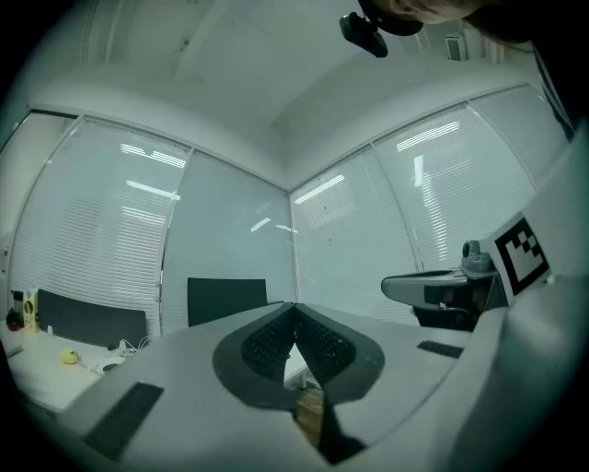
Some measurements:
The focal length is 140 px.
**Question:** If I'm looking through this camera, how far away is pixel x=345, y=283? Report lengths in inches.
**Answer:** 44.5 in

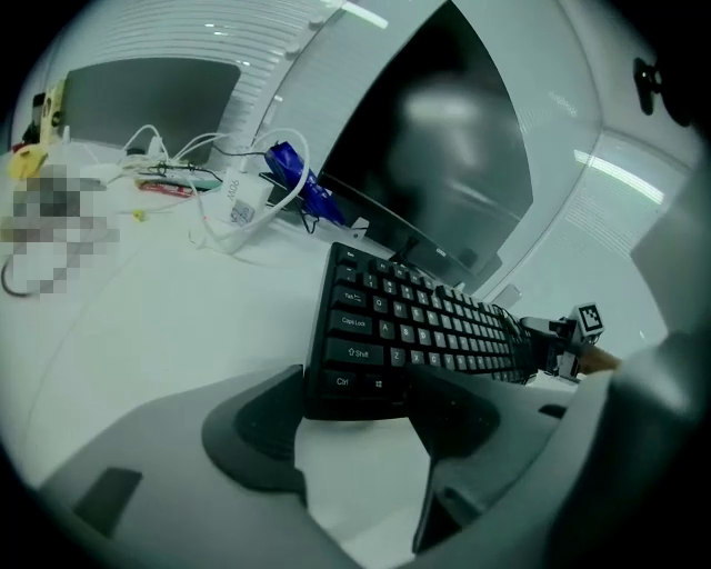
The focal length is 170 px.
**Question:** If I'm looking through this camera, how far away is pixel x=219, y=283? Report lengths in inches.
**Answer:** 5.4 in

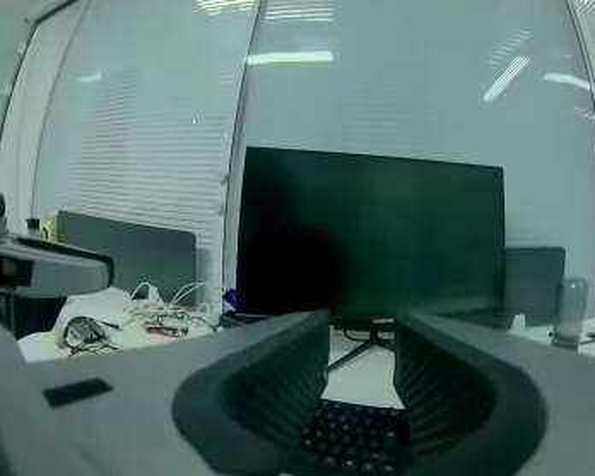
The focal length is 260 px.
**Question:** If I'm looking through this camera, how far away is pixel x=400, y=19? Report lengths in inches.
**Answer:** 23.6 in

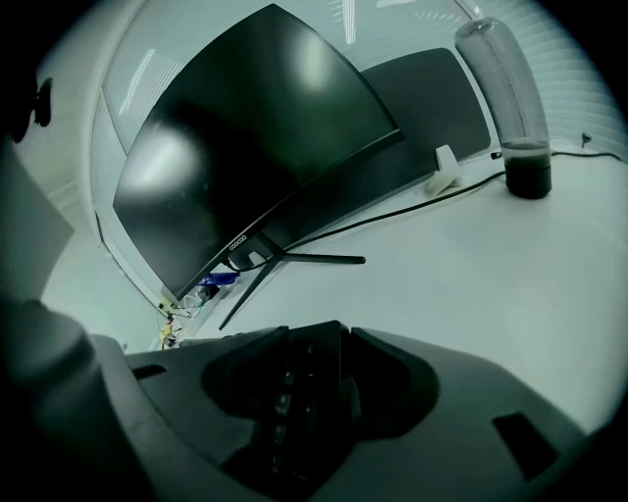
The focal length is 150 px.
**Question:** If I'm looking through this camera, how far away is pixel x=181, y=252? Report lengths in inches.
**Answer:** 10.0 in

